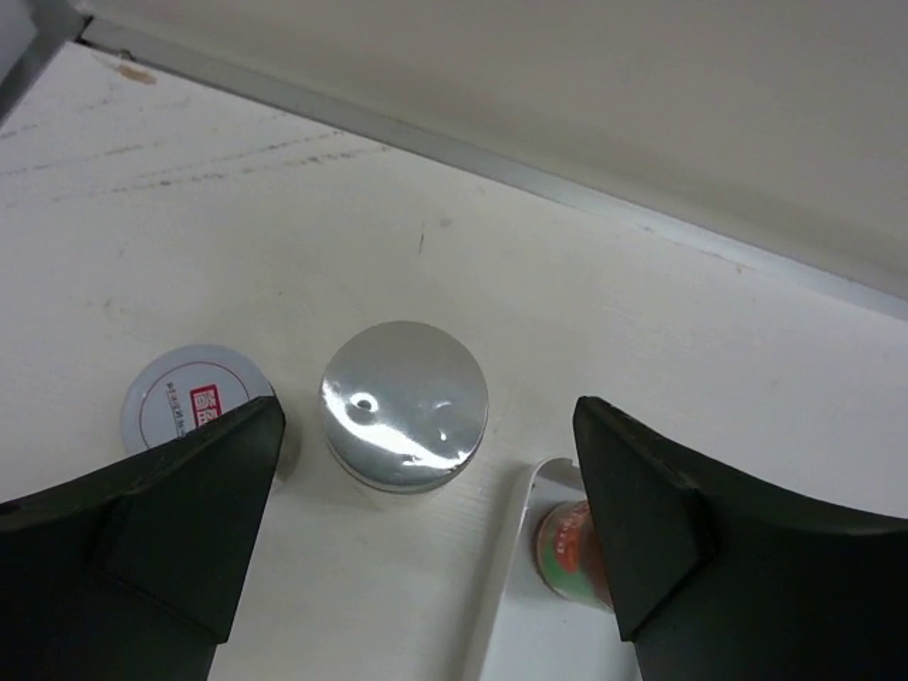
Looking down from my wrist, is the sauce bottle @ (572,551) off to my left? (Y/N)
N
Under 28 cm from my fingertips to the red-labelled jar lid @ (197,405)? (Y/N)
Y
In which direction and by how much should the end effector translate sideways to align with the silver-lidded jar @ (405,405) (centimeters)?
left: 0.8
